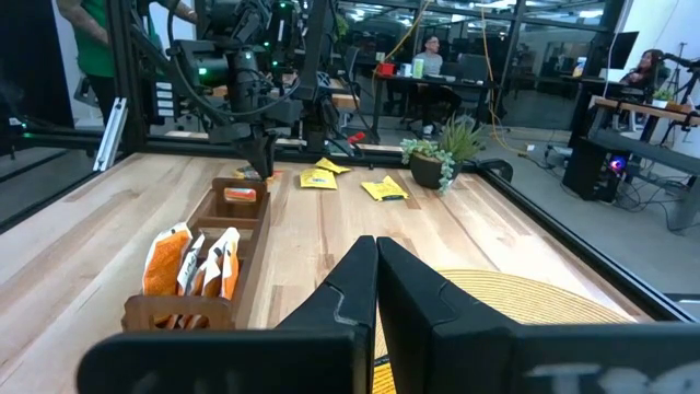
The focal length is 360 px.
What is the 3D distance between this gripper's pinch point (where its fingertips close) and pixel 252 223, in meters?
0.31

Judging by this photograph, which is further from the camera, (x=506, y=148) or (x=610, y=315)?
(x=506, y=148)

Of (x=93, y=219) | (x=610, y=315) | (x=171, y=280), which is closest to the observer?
(x=171, y=280)

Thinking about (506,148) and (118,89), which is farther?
(506,148)

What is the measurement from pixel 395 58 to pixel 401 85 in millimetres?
333

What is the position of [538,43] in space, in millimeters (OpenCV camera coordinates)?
(2324, -1863, 4308)

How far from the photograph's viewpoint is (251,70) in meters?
0.53

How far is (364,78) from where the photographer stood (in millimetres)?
4380

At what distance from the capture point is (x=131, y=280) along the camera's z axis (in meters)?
0.36

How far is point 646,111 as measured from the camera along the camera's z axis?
2.85 meters

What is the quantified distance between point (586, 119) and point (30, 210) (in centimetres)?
430.1

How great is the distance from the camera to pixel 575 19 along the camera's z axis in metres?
4.14

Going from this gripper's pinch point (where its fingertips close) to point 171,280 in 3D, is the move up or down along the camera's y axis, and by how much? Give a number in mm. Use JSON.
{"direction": "down", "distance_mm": 46}

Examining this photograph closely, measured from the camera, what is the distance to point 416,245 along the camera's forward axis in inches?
18.96

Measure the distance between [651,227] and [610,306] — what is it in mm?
3190

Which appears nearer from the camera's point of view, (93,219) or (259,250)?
(259,250)

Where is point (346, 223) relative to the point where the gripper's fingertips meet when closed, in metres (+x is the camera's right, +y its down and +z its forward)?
(-0.013, 0.022, 0.411)

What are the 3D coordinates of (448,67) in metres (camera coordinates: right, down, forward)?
(1.222, -1.558, 4.301)

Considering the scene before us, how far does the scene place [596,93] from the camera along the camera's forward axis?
355.3cm

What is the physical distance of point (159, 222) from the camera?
0.47 m

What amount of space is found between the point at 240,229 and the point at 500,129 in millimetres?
4873

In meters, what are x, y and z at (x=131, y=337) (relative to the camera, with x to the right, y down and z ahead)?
(-0.020, 0.013, 0.033)

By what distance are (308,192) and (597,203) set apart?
342.4 centimetres

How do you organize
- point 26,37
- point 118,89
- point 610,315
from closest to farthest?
1. point 610,315
2. point 118,89
3. point 26,37

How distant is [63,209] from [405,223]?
1.562ft

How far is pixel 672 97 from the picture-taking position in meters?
2.91

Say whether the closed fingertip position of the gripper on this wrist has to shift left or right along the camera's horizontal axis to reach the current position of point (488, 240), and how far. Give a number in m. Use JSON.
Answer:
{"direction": "right", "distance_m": 0.192}
